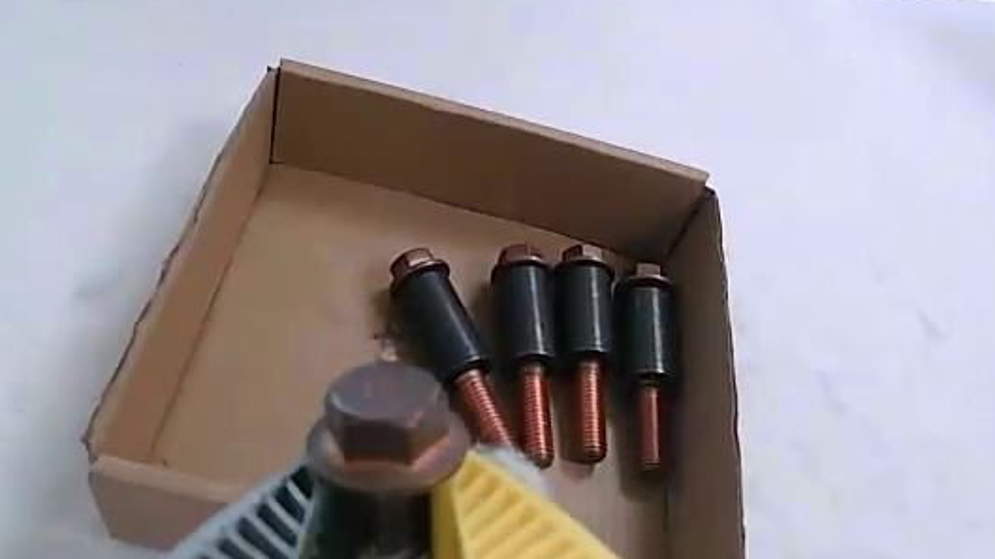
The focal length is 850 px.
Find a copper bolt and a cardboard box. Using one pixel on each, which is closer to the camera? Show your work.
Copper bolt: at (476, 396), depth ~ 24.8 cm
Cardboard box: at (341, 170), depth ~ 30.0 cm
Comparison: 24.8 < 30.0
Closer: copper bolt
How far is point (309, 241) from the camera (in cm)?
28.2
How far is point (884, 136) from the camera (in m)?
0.377
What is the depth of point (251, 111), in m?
0.266
